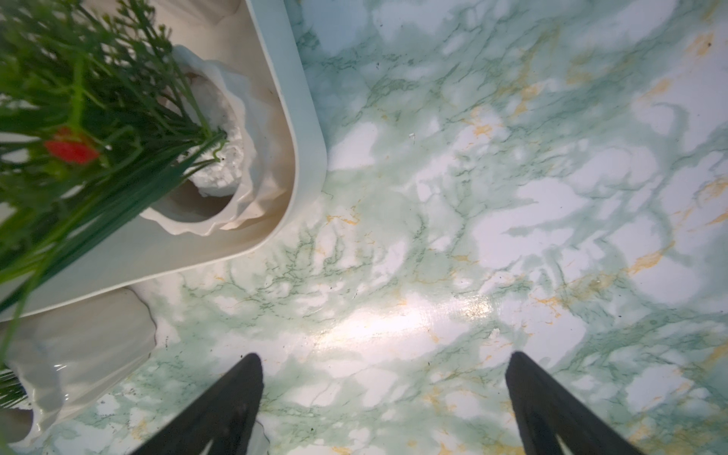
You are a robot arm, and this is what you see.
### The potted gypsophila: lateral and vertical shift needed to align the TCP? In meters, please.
0.089m to the left; 0.075m up.

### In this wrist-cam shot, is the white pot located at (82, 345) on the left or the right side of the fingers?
Left.

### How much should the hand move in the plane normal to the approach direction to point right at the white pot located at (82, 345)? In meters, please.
0.227m to the left; 0.076m down.

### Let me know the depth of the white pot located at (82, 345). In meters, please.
0.193m.

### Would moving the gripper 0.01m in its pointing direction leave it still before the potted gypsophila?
Yep.

